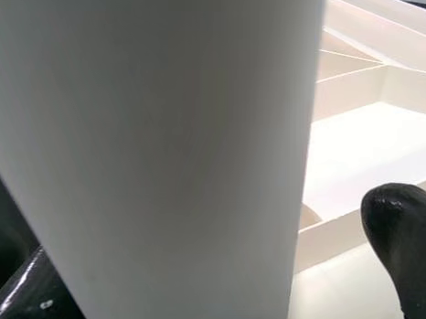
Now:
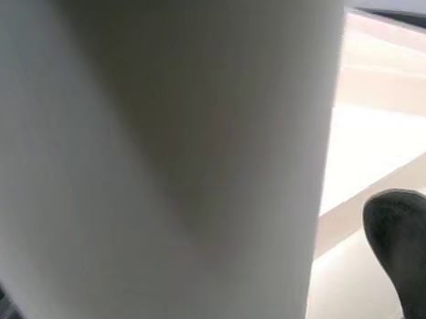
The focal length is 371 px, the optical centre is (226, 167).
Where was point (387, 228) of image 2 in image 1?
on the gripper
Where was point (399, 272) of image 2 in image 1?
on the gripper
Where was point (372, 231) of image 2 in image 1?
on the gripper
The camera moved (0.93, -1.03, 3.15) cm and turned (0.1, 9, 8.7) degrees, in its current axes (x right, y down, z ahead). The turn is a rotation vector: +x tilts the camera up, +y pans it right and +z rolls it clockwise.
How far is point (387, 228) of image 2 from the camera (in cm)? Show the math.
In image 1: it moves with the camera, so can't triangulate
Depth ≈ 8.2 cm
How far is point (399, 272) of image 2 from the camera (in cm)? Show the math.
In image 1: it moves with the camera, so can't triangulate
Depth ≈ 7.6 cm
